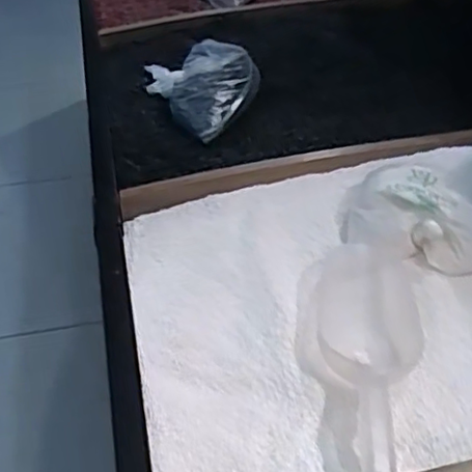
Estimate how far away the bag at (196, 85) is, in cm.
97.4
